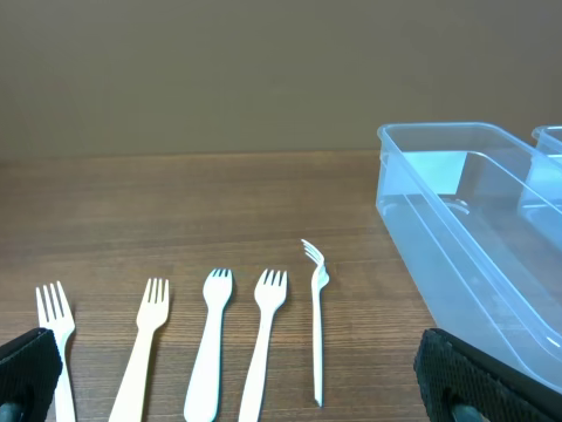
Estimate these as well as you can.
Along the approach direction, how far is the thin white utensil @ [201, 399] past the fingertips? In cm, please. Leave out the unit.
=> 10.6
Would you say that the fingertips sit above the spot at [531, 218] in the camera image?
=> No
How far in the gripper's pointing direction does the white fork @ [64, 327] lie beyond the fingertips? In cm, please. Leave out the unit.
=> 17.2
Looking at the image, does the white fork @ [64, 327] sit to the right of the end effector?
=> No
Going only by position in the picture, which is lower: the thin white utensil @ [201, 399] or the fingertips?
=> The thin white utensil @ [201, 399]
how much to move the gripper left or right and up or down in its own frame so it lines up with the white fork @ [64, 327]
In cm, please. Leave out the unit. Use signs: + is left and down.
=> [+14.8, +15.6]
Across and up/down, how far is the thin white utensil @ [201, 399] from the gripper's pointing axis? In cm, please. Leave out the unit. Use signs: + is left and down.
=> [+2.6, +15.7]
